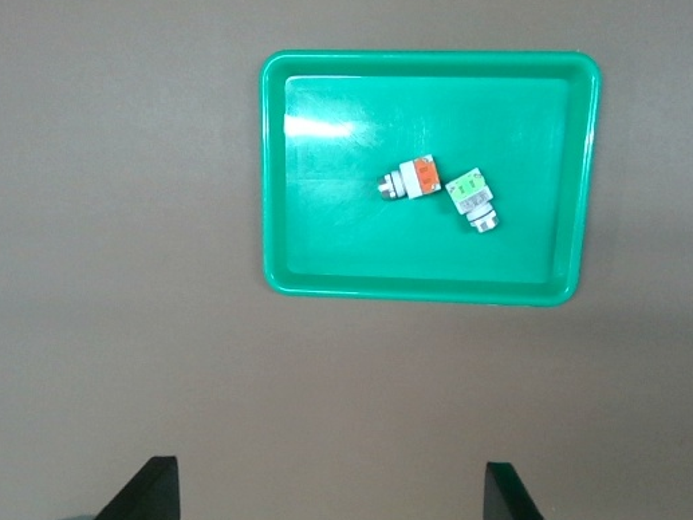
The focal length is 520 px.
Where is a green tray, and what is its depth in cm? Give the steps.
Position in the image: (347, 115)
Endpoints: (264, 176), (589, 179)
Size in pixels = √((589 - 264)² + (179 - 176)²) = 325 px
Real size ≈ 33.7 cm
Depth = focal length × real size / size in pixels = 520 × 33.7 / 325 = 53.9 cm
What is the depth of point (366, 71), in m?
0.533
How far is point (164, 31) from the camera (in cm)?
54.5
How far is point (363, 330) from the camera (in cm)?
60.4
